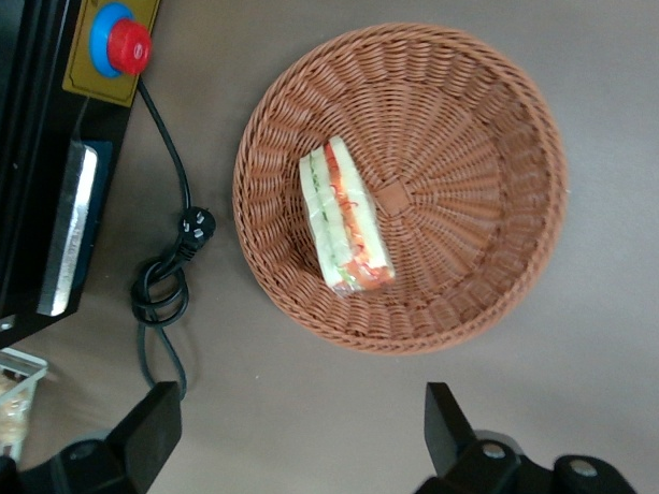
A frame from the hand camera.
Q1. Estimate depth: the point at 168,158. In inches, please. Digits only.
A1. 17.0

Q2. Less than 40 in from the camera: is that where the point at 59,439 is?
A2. yep

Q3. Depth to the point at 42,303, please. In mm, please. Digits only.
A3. 352

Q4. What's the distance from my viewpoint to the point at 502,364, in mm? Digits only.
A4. 449

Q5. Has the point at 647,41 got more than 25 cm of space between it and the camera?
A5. yep

